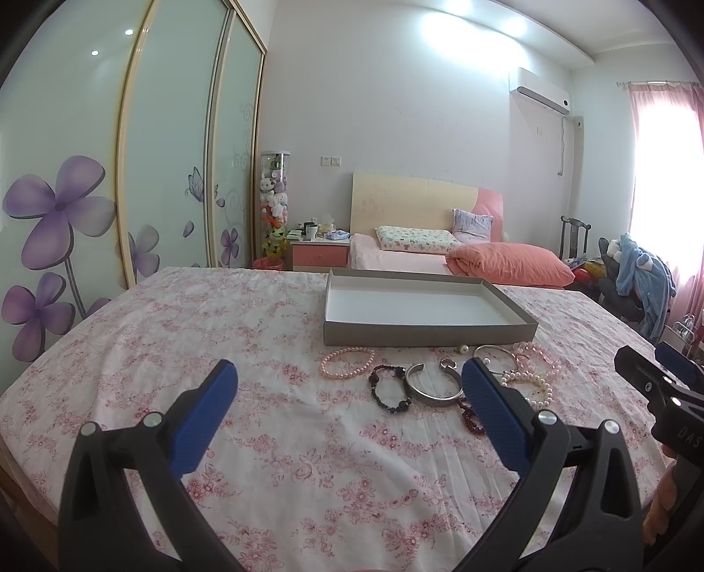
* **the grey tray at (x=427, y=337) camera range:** 33.5 cm
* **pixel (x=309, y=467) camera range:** 17.4 cm
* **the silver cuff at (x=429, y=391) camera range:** 26.4 cm
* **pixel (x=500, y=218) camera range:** 228.3 cm
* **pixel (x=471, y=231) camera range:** 220.4 cm
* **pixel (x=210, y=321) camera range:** 36.1 cm
